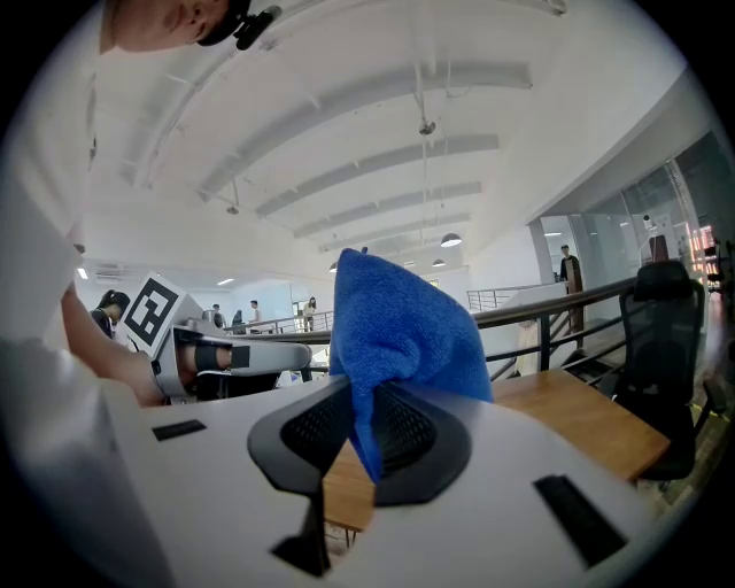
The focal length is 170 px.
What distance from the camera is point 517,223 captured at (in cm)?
273.0

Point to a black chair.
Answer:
(665, 334)

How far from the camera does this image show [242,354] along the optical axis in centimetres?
12.6

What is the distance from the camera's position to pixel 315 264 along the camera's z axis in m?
6.413

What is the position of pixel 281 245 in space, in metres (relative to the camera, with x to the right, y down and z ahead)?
(-2.607, -1.438, 4.893)

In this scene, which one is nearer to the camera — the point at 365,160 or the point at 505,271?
the point at 365,160

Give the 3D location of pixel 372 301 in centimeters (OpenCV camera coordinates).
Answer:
(0.3, 0.6, 10.2)

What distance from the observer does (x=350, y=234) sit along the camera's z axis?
19.219 ft

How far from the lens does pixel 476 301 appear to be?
243.78 inches

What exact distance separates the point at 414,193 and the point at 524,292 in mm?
3434

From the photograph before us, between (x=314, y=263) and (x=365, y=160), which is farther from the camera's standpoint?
(x=314, y=263)

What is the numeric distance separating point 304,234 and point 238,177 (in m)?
2.781

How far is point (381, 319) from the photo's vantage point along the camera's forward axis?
9.9 cm

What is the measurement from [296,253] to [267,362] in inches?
235.76

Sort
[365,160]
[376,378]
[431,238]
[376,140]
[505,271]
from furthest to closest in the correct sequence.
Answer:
[431,238], [505,271], [365,160], [376,140], [376,378]

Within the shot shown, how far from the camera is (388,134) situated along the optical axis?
2.272 meters

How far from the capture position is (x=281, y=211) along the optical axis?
157.81 inches

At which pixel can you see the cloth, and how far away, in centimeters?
(395, 322), 9.9 centimeters

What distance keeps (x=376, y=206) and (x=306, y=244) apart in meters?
2.903
